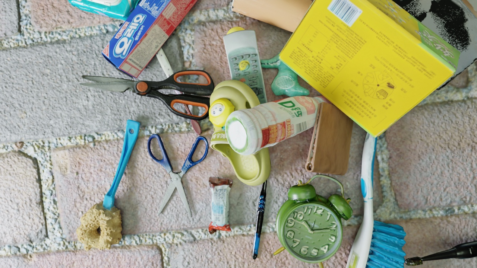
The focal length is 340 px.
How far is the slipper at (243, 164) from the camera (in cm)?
57.6
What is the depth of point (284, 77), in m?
0.588
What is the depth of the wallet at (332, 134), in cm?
57.3
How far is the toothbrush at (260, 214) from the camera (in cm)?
61.9
